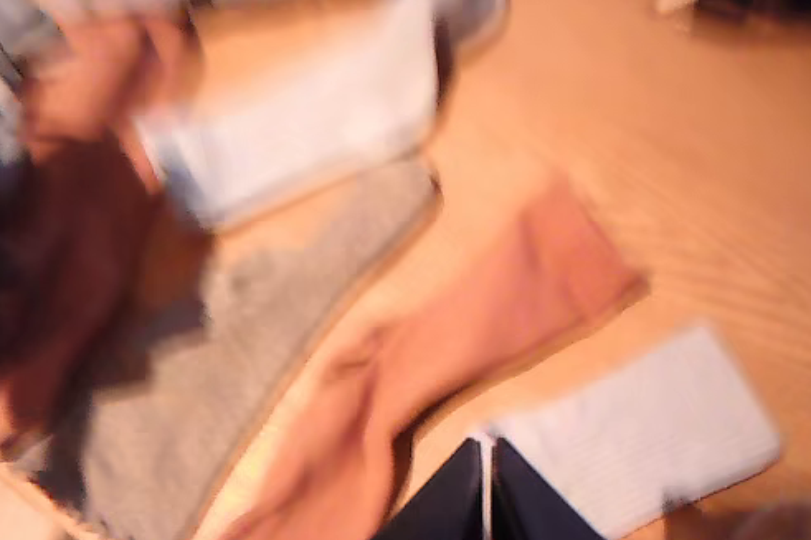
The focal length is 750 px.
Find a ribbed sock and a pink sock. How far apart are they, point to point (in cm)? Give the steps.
Ribbed sock: at (645, 433), depth ≈ 35.2 cm
Pink sock: at (431, 369), depth ≈ 34.5 cm
Difference in the image plane ≈ 10.5 cm
Depth difference = 35.2 − 34.5 = 0.7 cm
Straight-line distance = √(difference in the image plane² + depth difference²) = √(10.5² + 0.7²) = 10.5 cm
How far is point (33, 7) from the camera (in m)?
0.43
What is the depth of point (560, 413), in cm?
35.8
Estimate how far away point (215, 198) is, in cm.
38.9
